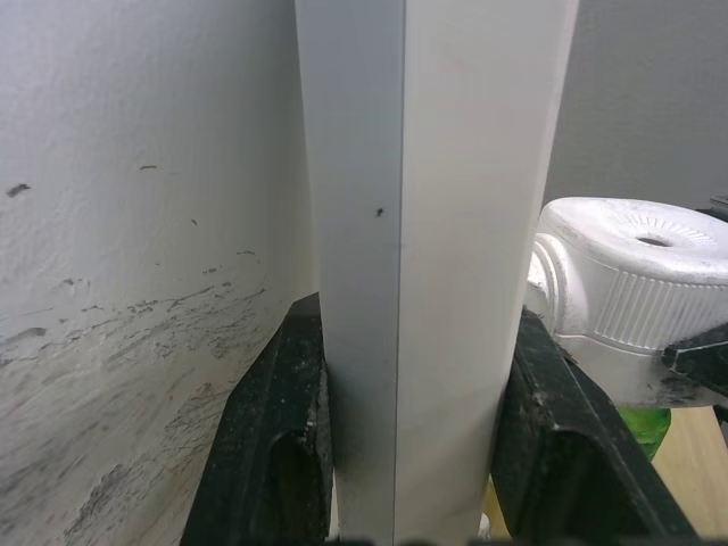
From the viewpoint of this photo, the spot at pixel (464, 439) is 6.8cm away.
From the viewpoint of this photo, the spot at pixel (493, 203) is 5.6cm away.
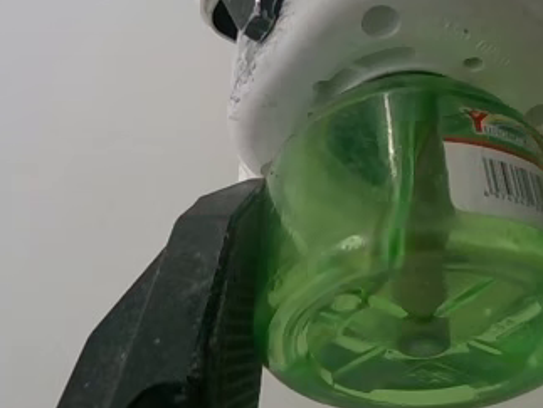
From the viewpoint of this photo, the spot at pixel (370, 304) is 7.3cm away.
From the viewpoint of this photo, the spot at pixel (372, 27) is 8.9cm away.
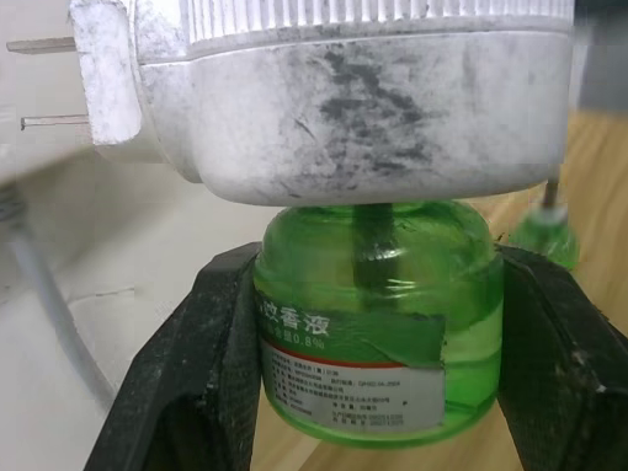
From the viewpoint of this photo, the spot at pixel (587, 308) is 6.8cm away.
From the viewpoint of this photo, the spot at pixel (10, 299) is 16.9cm away.
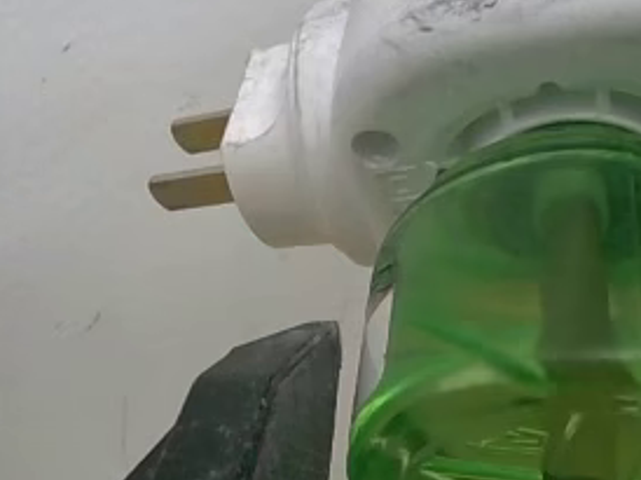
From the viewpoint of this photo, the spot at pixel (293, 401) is 8.0cm away.
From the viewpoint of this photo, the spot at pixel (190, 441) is 7.3cm away.
